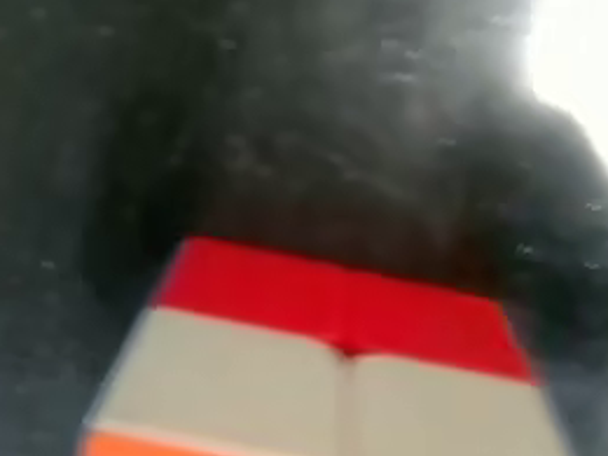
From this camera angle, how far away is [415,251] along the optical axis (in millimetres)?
120

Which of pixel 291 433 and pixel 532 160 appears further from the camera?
pixel 532 160

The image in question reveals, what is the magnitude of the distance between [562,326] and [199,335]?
0.199 feet

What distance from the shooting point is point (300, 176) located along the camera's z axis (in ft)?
0.384

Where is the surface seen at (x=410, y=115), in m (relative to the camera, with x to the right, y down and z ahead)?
(0.016, -0.017, 0.113)

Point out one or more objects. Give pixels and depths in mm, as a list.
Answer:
- colour cube (342,429): 83 mm

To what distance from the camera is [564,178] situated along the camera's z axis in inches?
4.54

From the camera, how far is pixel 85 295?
4.92 inches

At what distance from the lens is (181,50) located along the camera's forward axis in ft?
0.367

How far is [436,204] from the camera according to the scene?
11.8 cm

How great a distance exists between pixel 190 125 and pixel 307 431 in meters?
0.053

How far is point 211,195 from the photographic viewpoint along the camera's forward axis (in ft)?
0.389

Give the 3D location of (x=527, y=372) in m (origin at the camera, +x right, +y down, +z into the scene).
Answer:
(0.029, 0.019, 0.101)

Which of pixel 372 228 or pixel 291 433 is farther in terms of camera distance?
pixel 372 228

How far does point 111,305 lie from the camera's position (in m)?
0.125

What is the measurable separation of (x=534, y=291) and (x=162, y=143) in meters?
0.062

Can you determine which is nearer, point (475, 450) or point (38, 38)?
point (475, 450)

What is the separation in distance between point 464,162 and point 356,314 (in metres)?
0.029
